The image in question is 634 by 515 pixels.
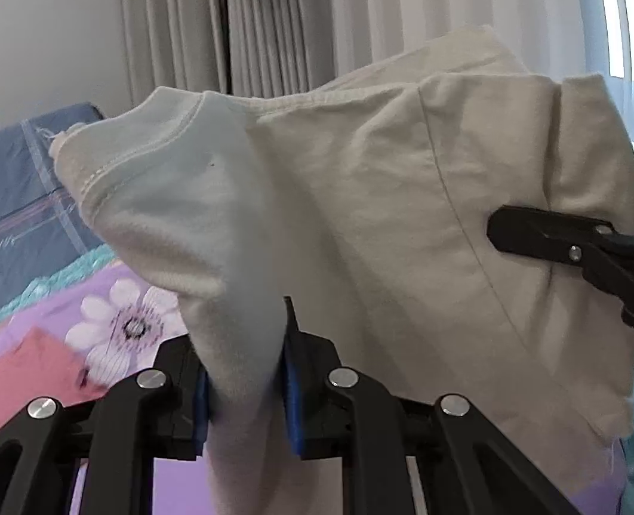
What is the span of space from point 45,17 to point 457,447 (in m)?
1.526

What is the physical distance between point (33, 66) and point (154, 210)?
136.1cm

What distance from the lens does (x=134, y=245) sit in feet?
0.273

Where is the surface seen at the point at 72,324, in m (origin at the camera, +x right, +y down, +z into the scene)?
(-0.421, 0.131, 0.540)

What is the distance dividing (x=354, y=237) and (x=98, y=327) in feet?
1.871

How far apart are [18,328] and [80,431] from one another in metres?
0.652

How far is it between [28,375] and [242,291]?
1.725ft

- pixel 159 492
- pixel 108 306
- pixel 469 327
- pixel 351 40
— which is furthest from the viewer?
pixel 351 40

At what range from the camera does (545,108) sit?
125 mm

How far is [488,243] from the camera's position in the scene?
15.0cm

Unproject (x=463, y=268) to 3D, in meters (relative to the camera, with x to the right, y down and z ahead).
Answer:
(0.064, 0.006, 0.152)

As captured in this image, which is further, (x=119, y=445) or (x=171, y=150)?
(x=171, y=150)

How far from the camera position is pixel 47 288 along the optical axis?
70.6cm

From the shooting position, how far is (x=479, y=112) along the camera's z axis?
5.53 inches

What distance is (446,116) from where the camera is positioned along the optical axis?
0.146m

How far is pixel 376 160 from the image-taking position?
0.154 meters

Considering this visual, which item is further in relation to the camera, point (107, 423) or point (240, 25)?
point (240, 25)

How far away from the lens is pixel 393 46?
2.806ft

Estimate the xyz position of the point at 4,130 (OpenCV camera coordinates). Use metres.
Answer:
(-0.901, -0.354, 0.740)

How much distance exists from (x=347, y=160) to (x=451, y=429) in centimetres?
11.7

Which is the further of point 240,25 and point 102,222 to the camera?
point 240,25

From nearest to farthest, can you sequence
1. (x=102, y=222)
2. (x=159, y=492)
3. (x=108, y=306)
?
(x=102, y=222) < (x=159, y=492) < (x=108, y=306)

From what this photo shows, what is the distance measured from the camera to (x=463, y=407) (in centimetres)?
7.5
